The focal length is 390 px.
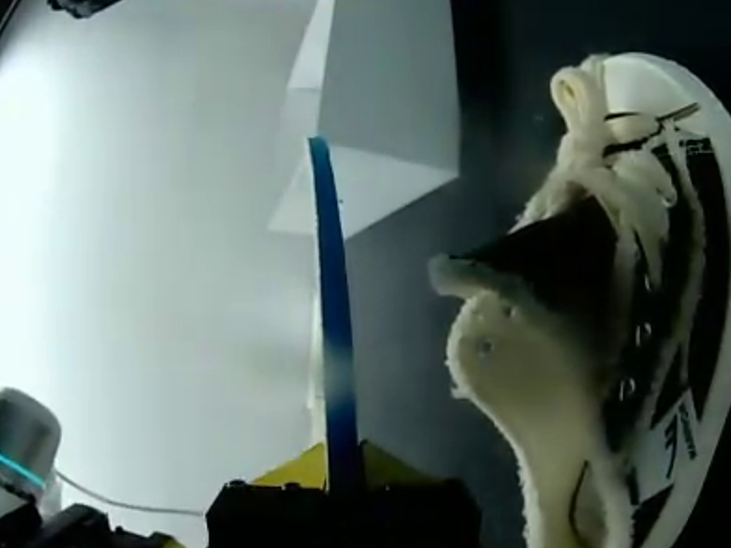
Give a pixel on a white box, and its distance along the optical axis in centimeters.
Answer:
[383, 69], 35.1 centimeters

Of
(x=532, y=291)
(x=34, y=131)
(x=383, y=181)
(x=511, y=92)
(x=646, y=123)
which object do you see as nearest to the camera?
(x=532, y=291)

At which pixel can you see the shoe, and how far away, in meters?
(644, 330), 0.097 meters

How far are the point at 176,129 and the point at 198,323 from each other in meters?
0.787

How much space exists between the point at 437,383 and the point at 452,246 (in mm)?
130

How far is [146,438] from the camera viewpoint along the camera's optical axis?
4.242 feet

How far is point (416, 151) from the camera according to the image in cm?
35.5

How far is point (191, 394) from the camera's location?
4.498 feet

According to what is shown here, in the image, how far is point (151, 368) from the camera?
133.1 cm

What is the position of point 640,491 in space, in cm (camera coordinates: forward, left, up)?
(9.8, -9.8, -7.3)

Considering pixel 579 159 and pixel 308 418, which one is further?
pixel 308 418

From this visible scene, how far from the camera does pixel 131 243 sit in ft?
4.361

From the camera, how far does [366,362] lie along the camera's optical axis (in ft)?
1.814

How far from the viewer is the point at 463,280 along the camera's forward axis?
0.347ft

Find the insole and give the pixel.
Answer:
(334, 330)

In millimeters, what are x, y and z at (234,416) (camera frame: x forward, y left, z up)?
(1417, 514, -554)

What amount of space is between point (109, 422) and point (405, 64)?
159.4 cm

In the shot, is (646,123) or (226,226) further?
(226,226)

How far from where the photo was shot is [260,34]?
149.4cm

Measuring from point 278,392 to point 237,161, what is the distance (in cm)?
93.0
